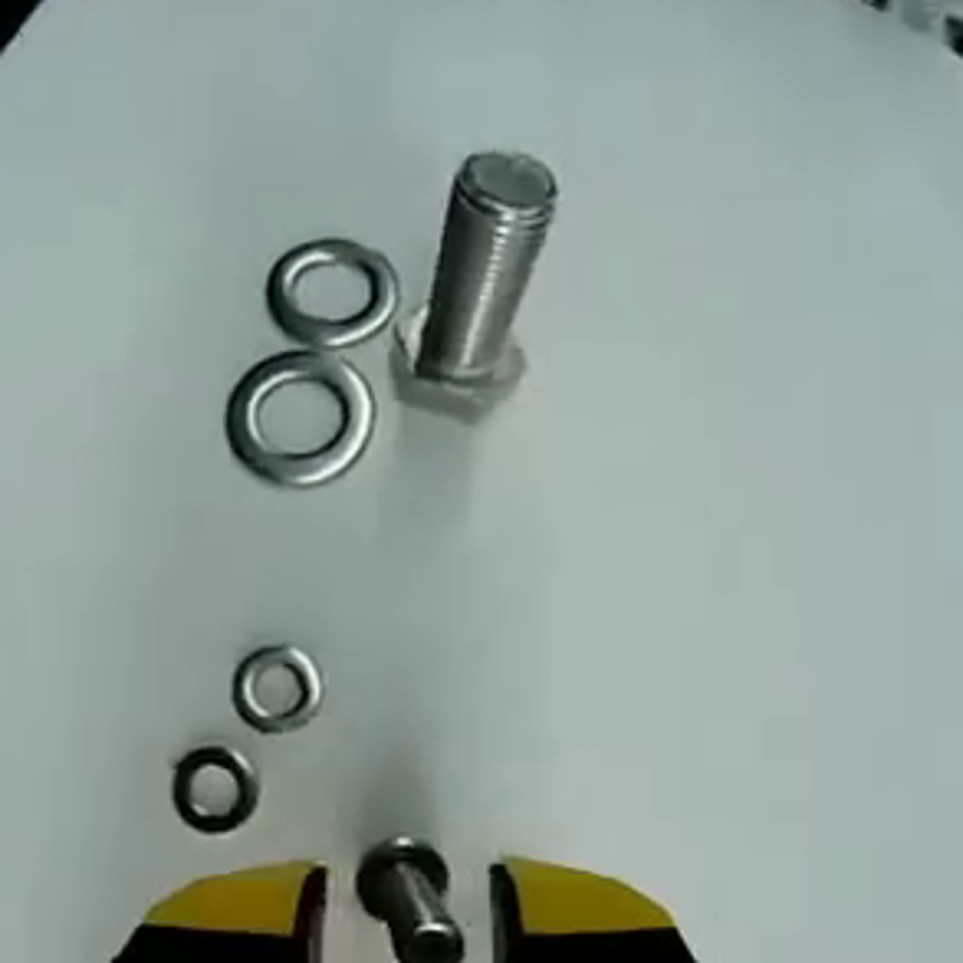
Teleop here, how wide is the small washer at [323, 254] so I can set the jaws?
roughly 36 mm

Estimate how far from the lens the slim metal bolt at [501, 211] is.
roughly 111 mm

